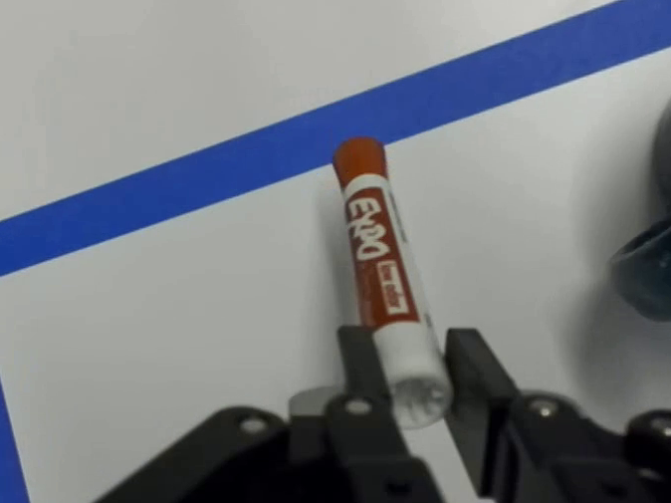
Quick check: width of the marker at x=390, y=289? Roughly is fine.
about 16 millimeters
